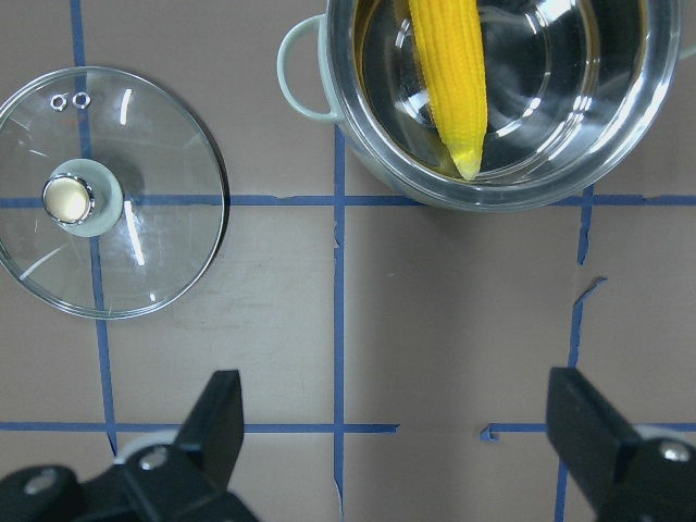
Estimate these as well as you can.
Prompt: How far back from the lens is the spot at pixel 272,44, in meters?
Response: 0.47 m

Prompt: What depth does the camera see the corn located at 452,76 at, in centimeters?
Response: 38 cm

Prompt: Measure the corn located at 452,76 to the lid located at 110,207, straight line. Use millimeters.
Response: 315 mm

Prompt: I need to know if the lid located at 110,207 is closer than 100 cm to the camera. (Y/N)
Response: Y

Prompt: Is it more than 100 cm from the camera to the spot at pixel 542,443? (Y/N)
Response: N

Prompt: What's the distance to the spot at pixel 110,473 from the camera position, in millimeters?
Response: 101 mm

